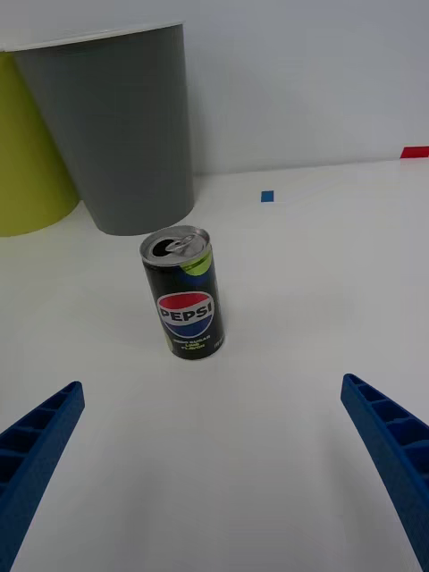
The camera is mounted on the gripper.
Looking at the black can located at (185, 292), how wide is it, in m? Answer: Probably around 0.048 m.
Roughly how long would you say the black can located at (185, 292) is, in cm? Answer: 11.2 cm end to end.
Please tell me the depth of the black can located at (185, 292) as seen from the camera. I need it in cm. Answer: Roughly 25.1 cm.
